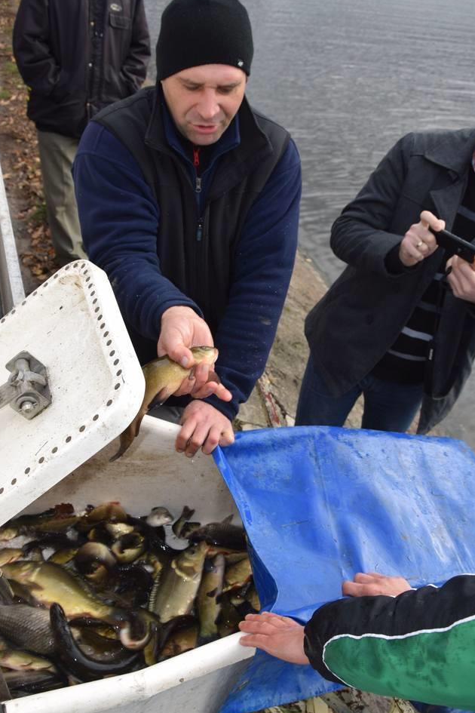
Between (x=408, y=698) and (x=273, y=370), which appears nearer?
(x=408, y=698)

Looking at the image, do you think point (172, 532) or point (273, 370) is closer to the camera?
point (172, 532)

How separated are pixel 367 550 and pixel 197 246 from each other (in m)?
1.33

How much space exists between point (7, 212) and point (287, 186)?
2381mm

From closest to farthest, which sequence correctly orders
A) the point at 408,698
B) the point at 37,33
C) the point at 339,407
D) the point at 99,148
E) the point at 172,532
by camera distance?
1. the point at 408,698
2. the point at 99,148
3. the point at 172,532
4. the point at 339,407
5. the point at 37,33

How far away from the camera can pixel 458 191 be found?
116 inches

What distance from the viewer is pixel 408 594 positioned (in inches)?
67.4

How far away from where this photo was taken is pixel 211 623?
2.50 m

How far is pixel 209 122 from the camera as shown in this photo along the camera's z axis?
7.32 feet

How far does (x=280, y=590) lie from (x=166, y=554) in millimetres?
736

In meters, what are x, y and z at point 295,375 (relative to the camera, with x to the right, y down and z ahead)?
(0.57, 0.18, 6.22)

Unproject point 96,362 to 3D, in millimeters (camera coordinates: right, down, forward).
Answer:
(-383, 16, 1724)

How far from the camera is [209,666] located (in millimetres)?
1916

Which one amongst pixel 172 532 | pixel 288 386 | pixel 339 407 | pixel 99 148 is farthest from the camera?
pixel 288 386

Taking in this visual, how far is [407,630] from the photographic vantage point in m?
1.65

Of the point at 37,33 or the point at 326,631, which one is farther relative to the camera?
the point at 37,33

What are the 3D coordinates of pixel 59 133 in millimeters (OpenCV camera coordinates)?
(-1369, -1721, 4856)

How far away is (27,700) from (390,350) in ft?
7.78

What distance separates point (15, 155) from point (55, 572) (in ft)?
21.3

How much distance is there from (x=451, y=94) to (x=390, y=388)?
42.4 feet

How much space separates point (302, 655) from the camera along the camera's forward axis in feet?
6.26

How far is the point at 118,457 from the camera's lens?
2.51m

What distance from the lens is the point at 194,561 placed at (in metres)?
2.61
